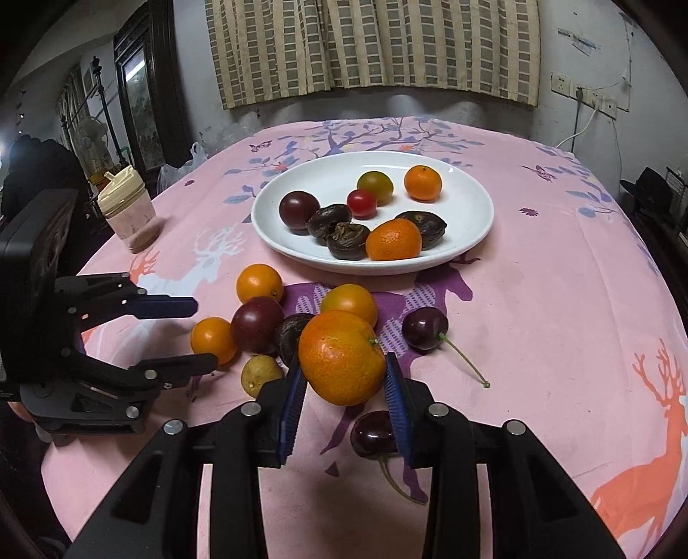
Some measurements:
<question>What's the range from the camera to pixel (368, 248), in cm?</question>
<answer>20.3 centimetres</answer>
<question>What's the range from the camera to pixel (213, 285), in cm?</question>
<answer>23.8 centimetres</answer>
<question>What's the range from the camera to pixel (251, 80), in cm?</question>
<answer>86.6 centimetres</answer>
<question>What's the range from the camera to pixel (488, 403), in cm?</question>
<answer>13.5 centimetres</answer>
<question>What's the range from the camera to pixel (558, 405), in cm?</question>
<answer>11.9 centimetres</answer>
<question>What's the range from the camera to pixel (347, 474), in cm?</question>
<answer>12.0 centimetres</answer>
